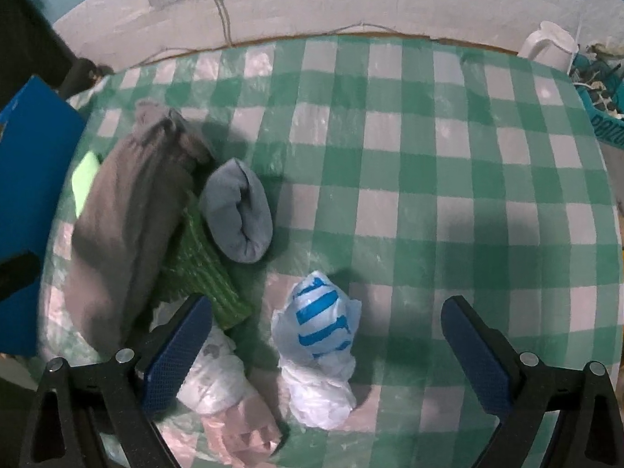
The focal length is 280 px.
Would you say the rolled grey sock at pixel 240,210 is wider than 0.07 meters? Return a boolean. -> False
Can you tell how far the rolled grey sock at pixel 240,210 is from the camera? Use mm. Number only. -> 175
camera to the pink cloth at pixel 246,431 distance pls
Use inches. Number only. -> 5
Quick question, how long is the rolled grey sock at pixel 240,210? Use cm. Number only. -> 7
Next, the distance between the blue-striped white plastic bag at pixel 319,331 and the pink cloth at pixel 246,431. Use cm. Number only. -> 8
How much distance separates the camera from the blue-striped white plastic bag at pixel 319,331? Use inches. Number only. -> 5
